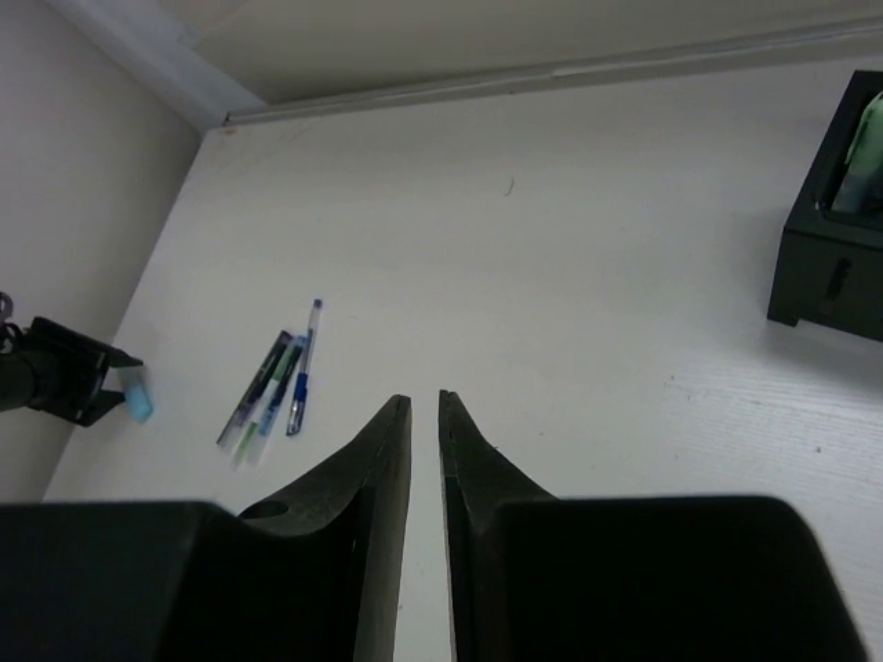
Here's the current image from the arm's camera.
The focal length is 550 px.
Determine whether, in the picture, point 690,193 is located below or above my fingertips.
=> Point 690,193 appears above the fingertips in the picture.
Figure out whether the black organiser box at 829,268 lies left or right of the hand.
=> Right for the black organiser box.
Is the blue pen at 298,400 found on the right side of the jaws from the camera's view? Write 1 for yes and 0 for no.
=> 0
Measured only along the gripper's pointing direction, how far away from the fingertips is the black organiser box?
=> Looks like 13.6 centimetres.
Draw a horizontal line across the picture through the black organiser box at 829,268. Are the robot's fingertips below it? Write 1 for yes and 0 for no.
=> 1.
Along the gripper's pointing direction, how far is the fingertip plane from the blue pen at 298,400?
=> Around 22.4 centimetres to go.
